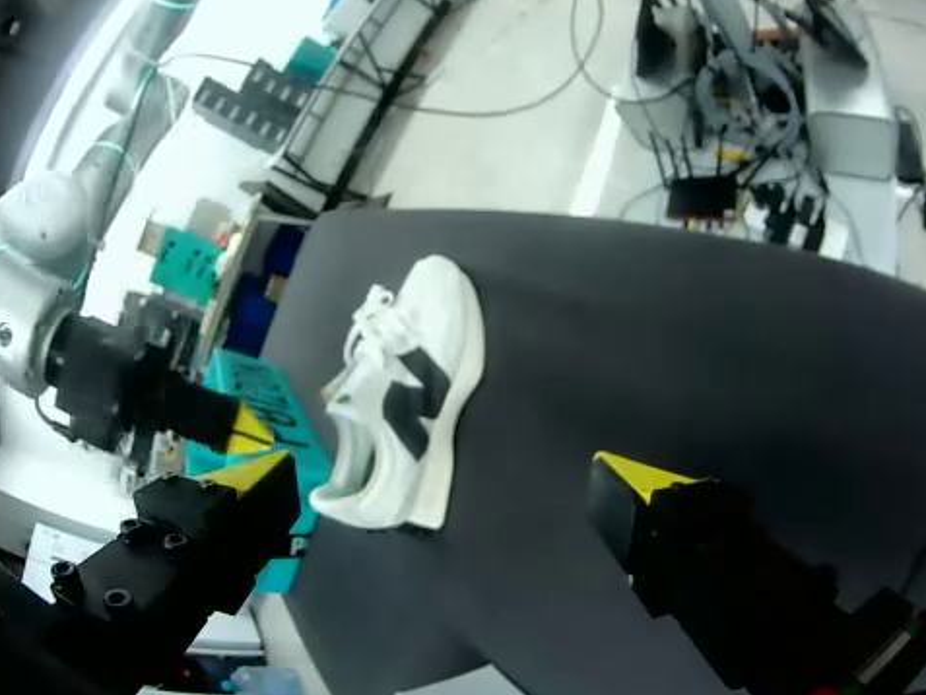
If the shoe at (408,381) and the shoebox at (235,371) swapped places, would the shoe end up farther right in the picture?
a) yes
b) no
b
If every pixel's x is replaced by image width minus x, does the shoebox then sit to the left or right of the shoe?
a) right
b) left
a
